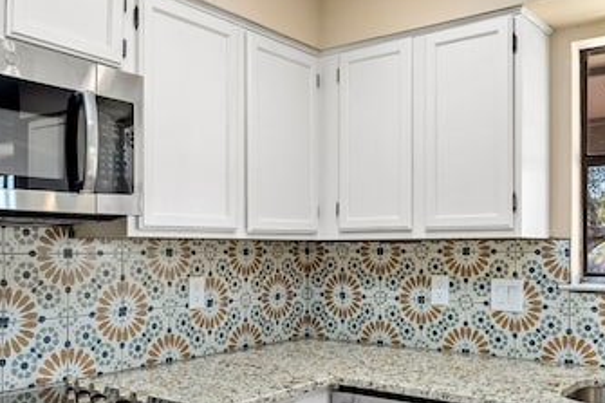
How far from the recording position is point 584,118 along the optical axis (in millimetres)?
2467

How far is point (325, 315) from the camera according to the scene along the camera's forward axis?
2.98m

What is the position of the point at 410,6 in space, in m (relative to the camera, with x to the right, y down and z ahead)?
(0.41, -0.73, 2.51)

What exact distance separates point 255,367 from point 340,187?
79 centimetres

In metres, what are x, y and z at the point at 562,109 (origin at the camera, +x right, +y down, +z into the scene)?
(0.96, -0.34, 2.41)

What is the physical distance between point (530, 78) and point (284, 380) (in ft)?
4.37

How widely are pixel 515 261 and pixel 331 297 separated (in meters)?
0.87

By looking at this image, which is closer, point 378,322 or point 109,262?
point 109,262

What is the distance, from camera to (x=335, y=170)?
8.73 feet

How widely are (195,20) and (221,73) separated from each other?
18 centimetres

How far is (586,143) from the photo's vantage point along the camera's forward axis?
246cm

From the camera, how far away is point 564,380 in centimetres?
206

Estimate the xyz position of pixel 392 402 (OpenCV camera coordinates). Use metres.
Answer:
(0.29, 0.64, 2.03)

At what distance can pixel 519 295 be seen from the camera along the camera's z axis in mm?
2429

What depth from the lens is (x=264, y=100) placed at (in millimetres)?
2470

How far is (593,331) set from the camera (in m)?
2.26

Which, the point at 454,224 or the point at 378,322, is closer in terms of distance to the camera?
the point at 454,224

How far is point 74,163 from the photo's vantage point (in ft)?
5.68

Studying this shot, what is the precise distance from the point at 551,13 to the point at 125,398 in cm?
189

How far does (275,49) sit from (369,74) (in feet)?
1.24
